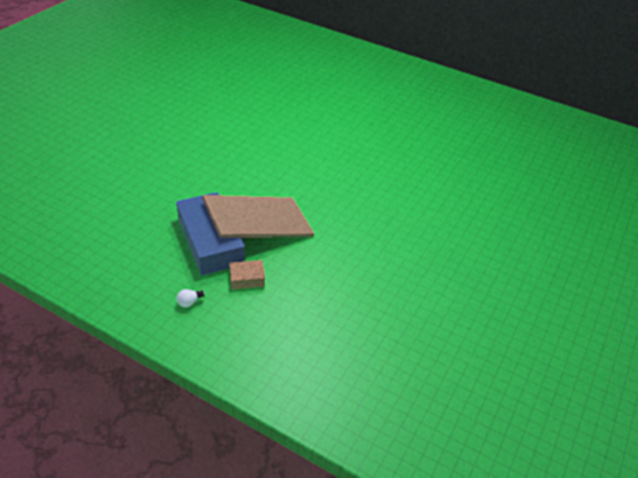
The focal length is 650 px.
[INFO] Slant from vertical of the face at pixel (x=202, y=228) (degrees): 90 degrees
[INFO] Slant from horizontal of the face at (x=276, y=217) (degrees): 18 degrees
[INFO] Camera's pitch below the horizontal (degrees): 44 degrees
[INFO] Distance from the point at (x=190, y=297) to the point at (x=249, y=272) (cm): 9.9cm
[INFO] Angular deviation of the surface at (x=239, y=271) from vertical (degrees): 90 degrees
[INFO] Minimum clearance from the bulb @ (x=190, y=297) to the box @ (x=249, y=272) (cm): 4.4cm
